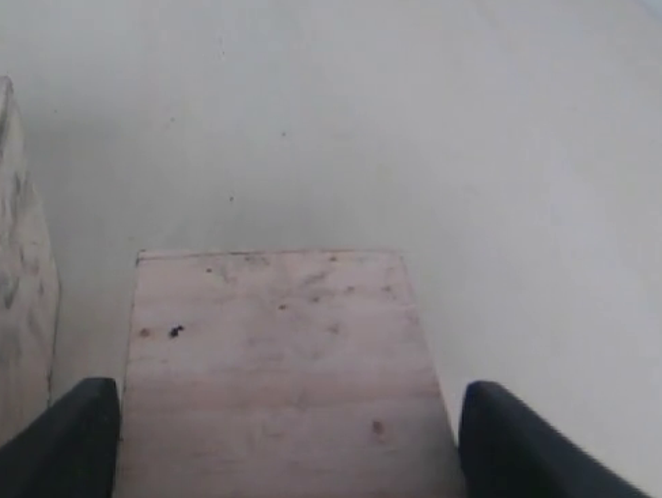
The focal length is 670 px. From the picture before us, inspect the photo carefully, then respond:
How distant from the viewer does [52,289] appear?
0.20 meters

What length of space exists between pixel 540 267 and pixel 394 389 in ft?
0.48

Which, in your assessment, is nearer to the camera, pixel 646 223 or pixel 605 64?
pixel 646 223

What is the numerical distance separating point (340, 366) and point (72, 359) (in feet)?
0.37

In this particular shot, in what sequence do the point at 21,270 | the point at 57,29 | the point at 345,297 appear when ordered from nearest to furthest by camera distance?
the point at 345,297, the point at 21,270, the point at 57,29

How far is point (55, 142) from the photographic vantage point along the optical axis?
0.851ft

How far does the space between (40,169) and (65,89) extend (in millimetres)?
53

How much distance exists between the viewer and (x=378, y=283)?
12.8cm

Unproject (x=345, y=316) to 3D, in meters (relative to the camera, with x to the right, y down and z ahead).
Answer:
(0.003, 0.012, 0.122)

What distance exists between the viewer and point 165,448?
0.10m

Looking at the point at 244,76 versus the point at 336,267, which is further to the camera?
the point at 244,76

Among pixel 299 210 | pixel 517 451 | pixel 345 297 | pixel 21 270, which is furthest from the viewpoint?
pixel 299 210

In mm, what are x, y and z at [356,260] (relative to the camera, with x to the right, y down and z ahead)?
(5, 2, 131)

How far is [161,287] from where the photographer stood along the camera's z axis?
122 millimetres

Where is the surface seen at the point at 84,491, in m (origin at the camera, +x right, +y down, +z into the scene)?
(-0.035, 0.035, 0.094)

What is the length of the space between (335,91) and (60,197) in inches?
5.13

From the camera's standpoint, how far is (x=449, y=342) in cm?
21.7

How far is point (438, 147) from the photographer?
284 millimetres

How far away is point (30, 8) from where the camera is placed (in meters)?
0.33

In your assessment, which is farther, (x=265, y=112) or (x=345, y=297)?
(x=265, y=112)

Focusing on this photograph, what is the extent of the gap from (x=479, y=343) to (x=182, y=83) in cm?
17.3

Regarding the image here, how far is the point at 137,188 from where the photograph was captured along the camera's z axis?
0.812 ft

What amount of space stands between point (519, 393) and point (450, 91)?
157mm
